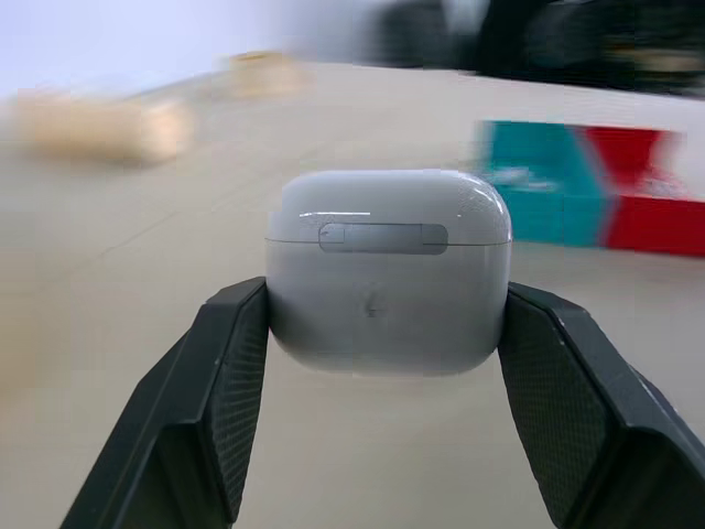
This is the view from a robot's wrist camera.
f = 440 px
Guess how far the case is from the lens. (Unit: millimeters)
Answer: 89 millimetres
From this photo, how wide is the case? (Unit: millimeters)
Answer: 50 millimetres
